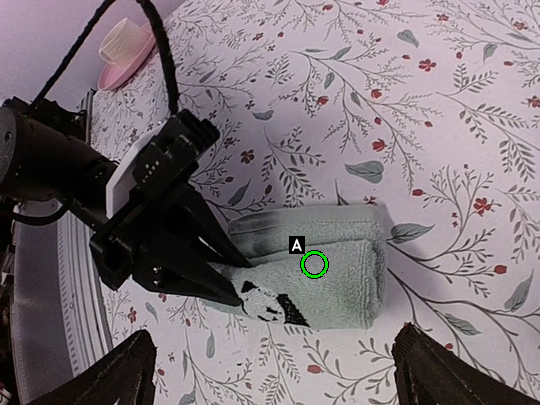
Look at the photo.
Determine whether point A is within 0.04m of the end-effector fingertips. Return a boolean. false
